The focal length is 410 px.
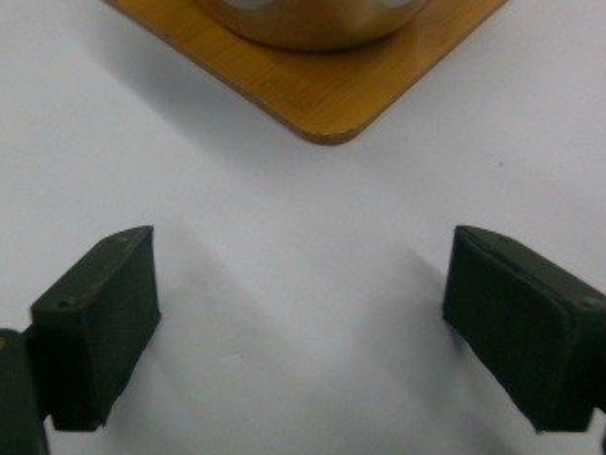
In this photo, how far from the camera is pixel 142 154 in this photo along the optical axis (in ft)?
0.40

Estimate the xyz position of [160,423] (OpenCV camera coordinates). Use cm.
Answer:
(-3.2, 4.3, 8.9)

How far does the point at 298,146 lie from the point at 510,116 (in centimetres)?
7.1

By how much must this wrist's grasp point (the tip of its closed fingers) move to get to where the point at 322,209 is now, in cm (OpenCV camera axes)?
(0.6, -1.2, 0.5)

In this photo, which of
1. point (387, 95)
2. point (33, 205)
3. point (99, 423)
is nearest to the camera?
point (99, 423)

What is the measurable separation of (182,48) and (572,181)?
0.13 meters

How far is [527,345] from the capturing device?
0.229ft

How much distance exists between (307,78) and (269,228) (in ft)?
0.19

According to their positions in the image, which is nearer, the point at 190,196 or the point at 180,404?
the point at 180,404

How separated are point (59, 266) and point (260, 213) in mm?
56

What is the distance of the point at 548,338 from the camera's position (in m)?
0.07

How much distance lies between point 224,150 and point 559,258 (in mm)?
98

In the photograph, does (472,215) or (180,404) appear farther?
(472,215)

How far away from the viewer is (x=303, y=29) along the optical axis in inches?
4.98

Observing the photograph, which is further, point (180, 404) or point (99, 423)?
point (180, 404)

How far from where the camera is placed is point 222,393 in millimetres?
93

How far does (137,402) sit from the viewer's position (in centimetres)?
9.0

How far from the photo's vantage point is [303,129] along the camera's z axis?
5.02 inches

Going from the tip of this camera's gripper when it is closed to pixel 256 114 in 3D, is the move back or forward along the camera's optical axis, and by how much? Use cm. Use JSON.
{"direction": "forward", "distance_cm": 2.0}

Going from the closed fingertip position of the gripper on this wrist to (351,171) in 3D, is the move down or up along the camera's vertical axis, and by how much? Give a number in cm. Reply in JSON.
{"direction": "up", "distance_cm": 2.3}

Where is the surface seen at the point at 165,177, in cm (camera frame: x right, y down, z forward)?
(-4.1, -1.5, 11.9)

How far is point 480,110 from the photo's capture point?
14.0 centimetres

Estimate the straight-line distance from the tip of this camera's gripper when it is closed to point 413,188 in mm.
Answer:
39

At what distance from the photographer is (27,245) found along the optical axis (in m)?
0.11

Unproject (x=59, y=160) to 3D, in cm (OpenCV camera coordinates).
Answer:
(-7.5, -2.1, 12.0)

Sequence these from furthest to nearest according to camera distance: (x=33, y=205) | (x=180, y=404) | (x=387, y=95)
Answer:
1. (x=387, y=95)
2. (x=33, y=205)
3. (x=180, y=404)

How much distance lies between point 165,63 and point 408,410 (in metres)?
0.13
